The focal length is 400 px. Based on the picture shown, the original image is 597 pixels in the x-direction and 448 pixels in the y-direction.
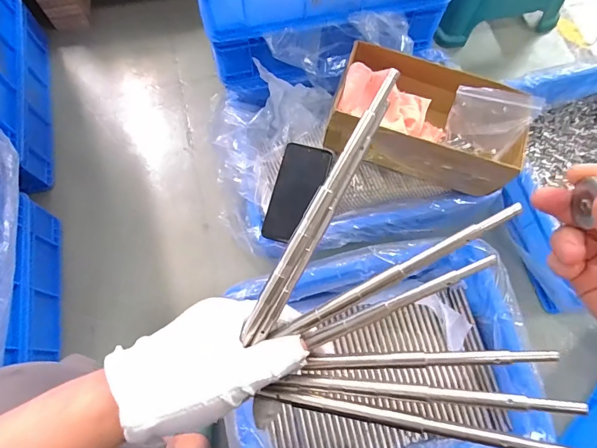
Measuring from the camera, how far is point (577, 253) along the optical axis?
231 millimetres

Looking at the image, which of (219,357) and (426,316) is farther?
(426,316)

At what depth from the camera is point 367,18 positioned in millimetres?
629

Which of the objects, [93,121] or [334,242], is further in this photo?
[93,121]

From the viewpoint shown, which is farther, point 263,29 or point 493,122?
point 263,29

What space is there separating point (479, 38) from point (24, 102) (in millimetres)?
939

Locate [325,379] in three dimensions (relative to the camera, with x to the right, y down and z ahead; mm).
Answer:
(16, 92, 234)

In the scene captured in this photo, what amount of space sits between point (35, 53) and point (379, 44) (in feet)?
2.34

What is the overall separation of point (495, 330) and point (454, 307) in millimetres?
88

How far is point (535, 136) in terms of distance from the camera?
0.79 metres

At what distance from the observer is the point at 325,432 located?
1.945 feet

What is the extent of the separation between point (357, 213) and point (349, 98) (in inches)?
7.03

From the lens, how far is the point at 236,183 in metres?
0.73

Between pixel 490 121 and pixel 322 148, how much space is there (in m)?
0.25

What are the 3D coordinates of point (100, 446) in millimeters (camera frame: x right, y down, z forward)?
(-105, 118, 211)

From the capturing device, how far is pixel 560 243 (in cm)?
23.9

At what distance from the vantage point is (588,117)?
79.0 centimetres

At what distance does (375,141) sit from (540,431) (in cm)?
45.0

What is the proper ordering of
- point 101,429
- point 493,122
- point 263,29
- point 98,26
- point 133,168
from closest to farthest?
point 101,429
point 493,122
point 263,29
point 133,168
point 98,26

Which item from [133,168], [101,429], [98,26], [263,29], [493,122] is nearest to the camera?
[101,429]

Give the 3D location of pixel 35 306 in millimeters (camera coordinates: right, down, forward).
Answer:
(-415, 130, 628)

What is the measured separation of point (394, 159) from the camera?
0.60 meters

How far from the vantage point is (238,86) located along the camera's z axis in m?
0.71
